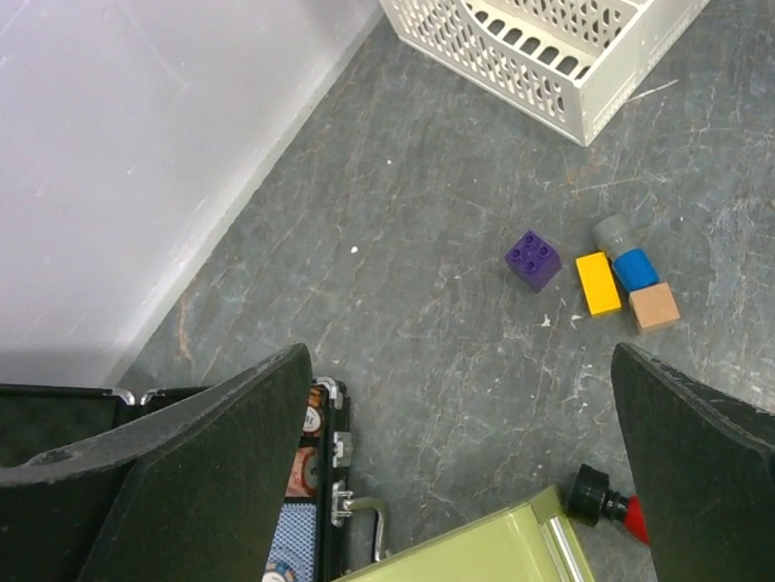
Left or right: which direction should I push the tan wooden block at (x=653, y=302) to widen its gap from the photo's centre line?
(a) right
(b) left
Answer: a
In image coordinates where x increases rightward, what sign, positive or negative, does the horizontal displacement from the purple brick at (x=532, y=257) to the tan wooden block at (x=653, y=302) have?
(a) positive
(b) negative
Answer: a
